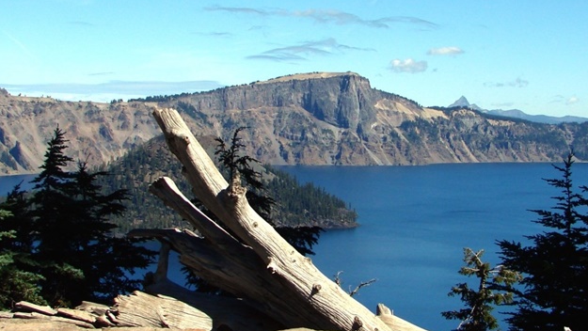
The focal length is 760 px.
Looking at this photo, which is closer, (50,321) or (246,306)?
(50,321)

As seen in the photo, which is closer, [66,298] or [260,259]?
[260,259]

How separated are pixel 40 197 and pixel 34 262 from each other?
4.03 metres

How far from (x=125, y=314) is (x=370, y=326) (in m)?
1.54

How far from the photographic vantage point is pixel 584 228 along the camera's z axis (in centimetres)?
2022

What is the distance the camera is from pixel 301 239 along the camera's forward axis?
18671mm

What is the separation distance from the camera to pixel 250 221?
14.5ft

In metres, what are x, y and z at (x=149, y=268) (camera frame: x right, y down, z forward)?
(-8.81, 6.28, 46.27)

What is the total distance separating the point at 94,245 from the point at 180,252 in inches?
599

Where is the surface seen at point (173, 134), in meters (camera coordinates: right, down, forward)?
(-0.68, -0.17, 4.33)

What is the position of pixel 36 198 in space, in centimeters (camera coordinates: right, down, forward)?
(-634, 83, 1886)

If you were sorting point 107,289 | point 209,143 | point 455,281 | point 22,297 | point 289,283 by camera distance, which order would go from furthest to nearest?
point 455,281
point 209,143
point 107,289
point 22,297
point 289,283

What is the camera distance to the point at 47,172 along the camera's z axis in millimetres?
19466

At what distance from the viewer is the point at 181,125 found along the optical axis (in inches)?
171

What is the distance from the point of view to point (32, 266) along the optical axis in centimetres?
1639

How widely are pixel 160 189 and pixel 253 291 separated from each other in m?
0.93

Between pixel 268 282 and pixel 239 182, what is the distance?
62 centimetres

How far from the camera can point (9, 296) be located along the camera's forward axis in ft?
51.7

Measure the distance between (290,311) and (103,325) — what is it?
1.40 m

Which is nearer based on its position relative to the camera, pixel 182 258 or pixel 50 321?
pixel 50 321

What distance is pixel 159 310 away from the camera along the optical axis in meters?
3.90

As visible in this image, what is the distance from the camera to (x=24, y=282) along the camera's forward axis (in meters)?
15.2

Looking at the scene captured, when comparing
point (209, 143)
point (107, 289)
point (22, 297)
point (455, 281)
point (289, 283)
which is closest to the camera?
point (289, 283)
